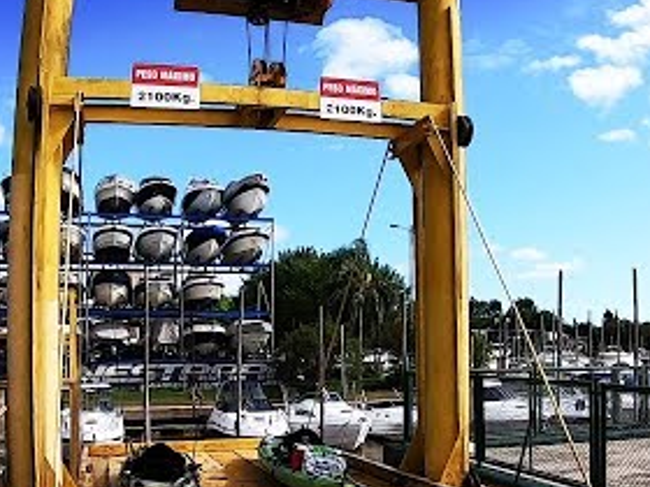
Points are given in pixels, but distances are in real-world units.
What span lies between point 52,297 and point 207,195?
945cm

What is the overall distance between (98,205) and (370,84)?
9260 millimetres

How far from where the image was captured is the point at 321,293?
45410 mm

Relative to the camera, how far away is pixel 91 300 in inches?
649

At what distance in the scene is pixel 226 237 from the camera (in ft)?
54.1

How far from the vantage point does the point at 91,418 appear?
612 inches

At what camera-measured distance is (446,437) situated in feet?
28.9

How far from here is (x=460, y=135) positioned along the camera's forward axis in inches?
338

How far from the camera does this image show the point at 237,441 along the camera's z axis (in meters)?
12.2

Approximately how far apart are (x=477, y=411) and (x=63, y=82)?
5899 millimetres

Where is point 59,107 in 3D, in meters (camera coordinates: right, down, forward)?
(-2.09, -1.06, 7.19)

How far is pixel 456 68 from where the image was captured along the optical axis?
28.9 ft

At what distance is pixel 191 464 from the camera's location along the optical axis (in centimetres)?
845

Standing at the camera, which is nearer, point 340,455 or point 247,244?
point 340,455

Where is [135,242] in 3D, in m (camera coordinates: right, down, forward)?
(-3.51, 0.00, 16.62)

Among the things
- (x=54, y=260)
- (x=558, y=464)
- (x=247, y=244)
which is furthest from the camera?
(x=247, y=244)

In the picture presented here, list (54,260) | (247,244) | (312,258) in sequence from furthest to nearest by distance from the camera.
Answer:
(312,258)
(247,244)
(54,260)

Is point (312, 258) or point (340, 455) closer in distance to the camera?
point (340, 455)

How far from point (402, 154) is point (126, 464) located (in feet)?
13.8

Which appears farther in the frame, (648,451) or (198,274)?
(198,274)

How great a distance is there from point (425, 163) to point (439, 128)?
531 mm

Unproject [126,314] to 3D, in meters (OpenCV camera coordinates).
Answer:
(-3.73, 1.35, 16.71)

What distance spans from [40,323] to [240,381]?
939 centimetres
